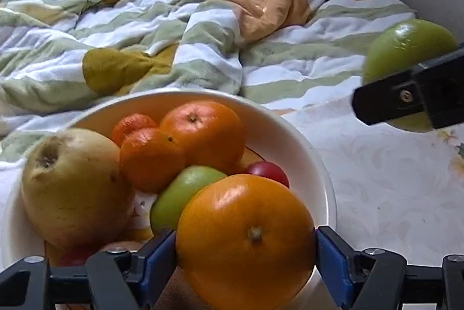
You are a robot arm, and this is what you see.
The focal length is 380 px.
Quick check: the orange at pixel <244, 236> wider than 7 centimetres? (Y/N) N.
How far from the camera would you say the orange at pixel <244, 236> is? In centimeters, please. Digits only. 12.6
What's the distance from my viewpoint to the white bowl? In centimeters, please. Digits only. 25.3
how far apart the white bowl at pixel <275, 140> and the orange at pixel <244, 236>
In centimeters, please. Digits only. 13.3
